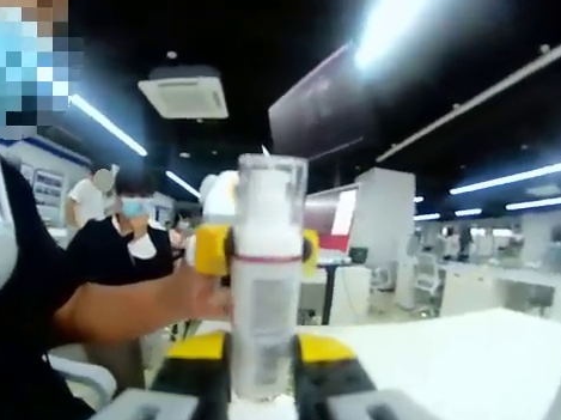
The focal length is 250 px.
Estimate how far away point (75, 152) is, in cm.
429.2
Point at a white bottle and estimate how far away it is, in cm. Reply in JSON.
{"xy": [267, 265], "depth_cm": 9.7}
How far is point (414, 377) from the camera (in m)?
0.327
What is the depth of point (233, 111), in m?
3.230
